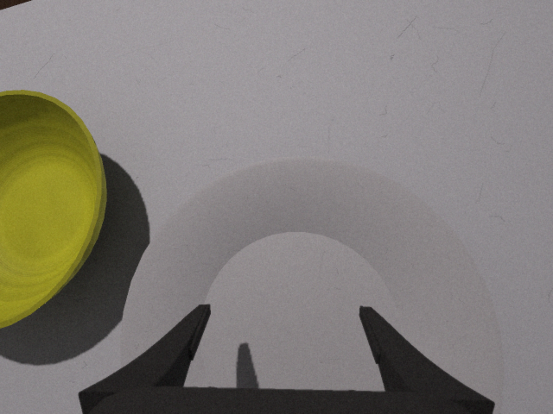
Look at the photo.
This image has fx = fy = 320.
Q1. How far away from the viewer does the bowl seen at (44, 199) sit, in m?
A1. 0.220 meters.

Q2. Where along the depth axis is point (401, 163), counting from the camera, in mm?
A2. 188 millimeters.

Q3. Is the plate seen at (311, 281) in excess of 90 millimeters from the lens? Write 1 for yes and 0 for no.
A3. 1

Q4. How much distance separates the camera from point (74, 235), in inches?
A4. 8.3 inches.

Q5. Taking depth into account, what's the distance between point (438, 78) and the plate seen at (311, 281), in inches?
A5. 5.7 inches.

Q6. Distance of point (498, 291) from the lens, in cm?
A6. 16.7 centimeters.

